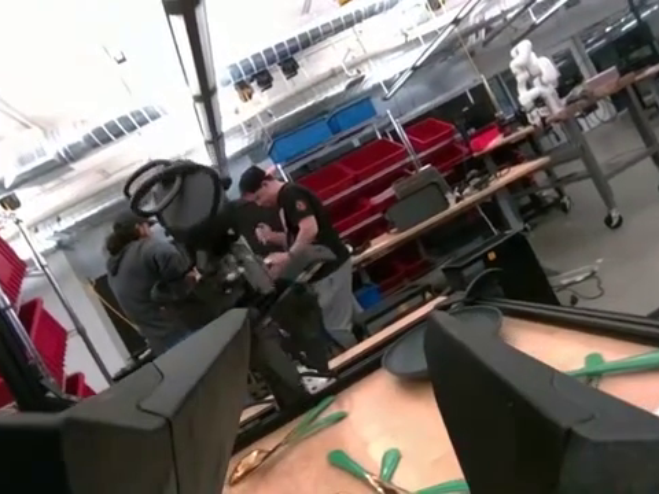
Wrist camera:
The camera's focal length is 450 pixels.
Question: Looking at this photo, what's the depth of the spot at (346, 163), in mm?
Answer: 4262

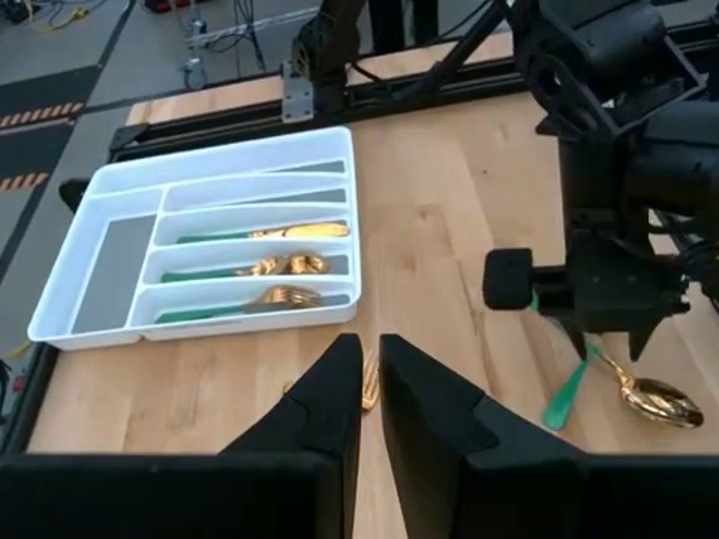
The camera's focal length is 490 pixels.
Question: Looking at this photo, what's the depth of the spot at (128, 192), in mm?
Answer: 674

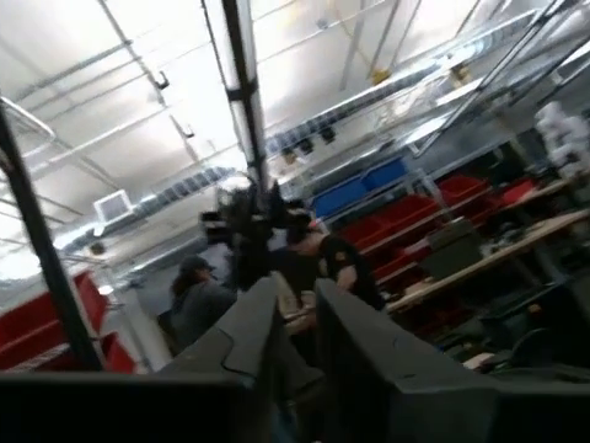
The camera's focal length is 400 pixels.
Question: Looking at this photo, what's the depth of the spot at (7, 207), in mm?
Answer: 3262

